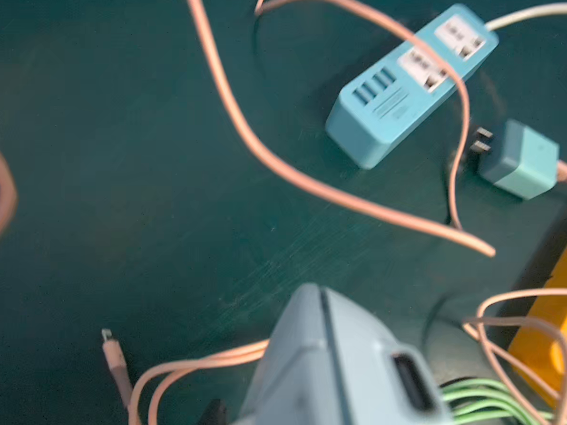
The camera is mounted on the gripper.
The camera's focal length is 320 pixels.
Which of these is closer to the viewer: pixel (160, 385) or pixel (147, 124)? pixel (160, 385)
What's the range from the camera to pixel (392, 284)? approx. 20.7 centimetres
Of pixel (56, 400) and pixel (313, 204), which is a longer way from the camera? pixel (313, 204)
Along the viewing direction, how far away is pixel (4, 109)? approx. 20.7 centimetres
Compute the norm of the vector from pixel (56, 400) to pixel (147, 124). approx. 15.7 centimetres
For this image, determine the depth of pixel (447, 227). approx. 22.7 centimetres
